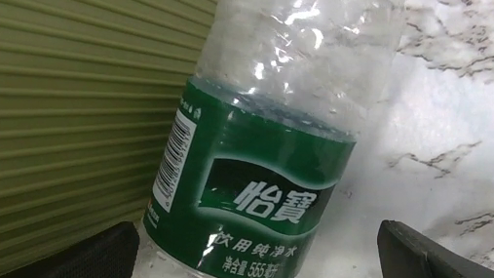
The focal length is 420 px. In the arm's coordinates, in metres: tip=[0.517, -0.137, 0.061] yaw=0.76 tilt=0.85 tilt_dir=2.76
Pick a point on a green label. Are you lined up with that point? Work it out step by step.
Green label: pixel (251, 167)
Going straight down, the gripper lands at: (256, 229)
Error right in the picture ≈ 0.007 m
Error up in the picture ≈ 0.024 m
Picture right, in the arm's axes = (cos(yaw), sin(yaw)) = (cos(0.76), sin(0.76)) = (0.725, 0.689)
Picture up, in the arm's axes = (-sin(yaw), cos(yaw)) = (-0.689, 0.725)
Move = error right * picture right + error up * picture up = 0.007 * (0.725, 0.689) + 0.024 * (-0.689, 0.725) = (-0.011, 0.022) m
Target = tip + move = (0.517, -0.137) + (-0.011, 0.022) = (0.506, -0.115) m
Distance to move = sqrt((-0.011)^2 + 0.022^2) = 0.025 m
Lined up (within 0.02 m)? 0.025 >= 0.02, so no
